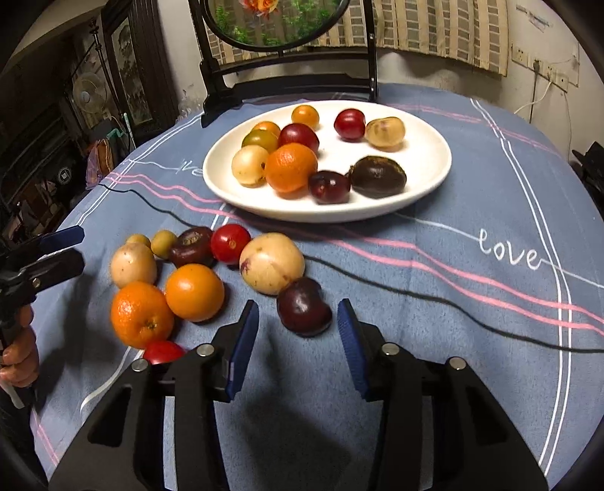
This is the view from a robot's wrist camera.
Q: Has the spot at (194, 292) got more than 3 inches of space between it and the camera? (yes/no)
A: yes
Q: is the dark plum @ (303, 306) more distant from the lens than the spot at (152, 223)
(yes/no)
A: no
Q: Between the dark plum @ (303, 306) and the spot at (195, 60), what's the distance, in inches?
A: ~61.6 inches
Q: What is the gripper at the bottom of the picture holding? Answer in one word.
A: Nothing
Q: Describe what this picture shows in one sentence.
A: An open black and blue gripper reaches toward a group of round fruits and vegetables on a blue tablecloth, with more of them on a white plate behind and another gripper held by a hand at the left.
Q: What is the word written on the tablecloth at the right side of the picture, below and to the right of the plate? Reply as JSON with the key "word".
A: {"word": "Love"}
